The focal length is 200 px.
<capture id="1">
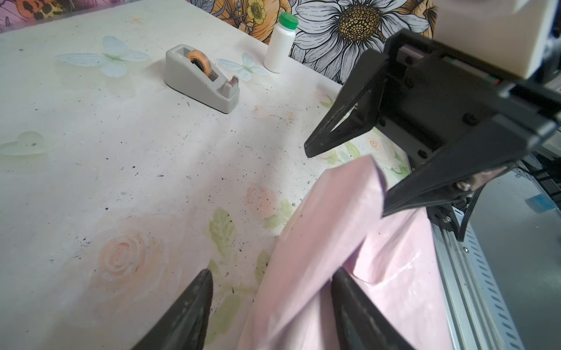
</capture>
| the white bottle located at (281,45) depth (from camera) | 0.44 m |
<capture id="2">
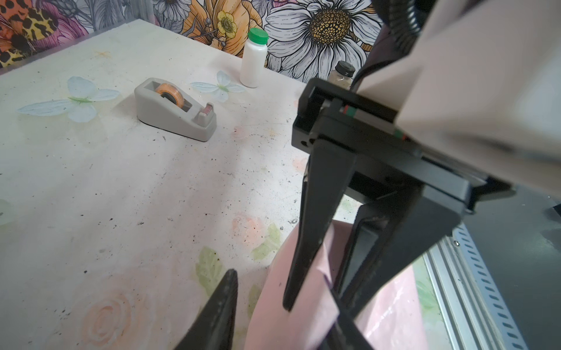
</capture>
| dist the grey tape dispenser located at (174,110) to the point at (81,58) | 0.25 m |
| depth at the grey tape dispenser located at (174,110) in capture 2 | 0.30 m |
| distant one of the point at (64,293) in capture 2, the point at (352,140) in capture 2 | the point at (64,293) in capture 2 |
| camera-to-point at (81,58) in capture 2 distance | 0.37 m |
